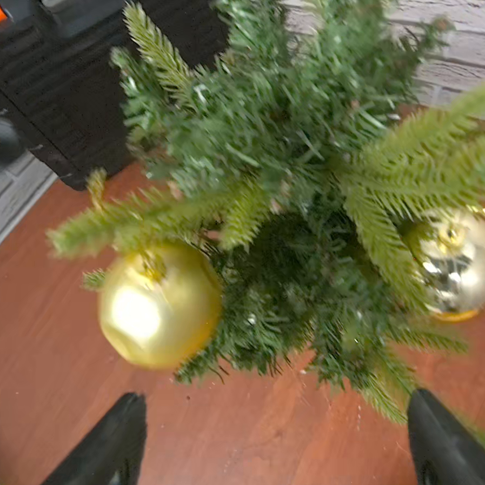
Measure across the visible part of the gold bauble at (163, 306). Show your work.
Actual size ≈ 5.2 cm
Endpoints: (101, 325), (220, 289)
Apparent size = √((220 - 101)² + (325 - 289)²) = 124 px
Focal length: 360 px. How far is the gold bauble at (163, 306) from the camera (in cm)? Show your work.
Depth = focal length · actual size / apparent size = 360 · 5.2 / 124 = 15.1 cm
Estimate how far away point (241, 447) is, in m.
0.401
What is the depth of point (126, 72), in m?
0.149
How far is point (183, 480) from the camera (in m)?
0.395
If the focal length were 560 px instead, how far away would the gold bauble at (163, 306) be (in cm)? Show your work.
Depth = focal length · actual size / apparent size = 560 · 5.2 / 124 = 23.5 cm
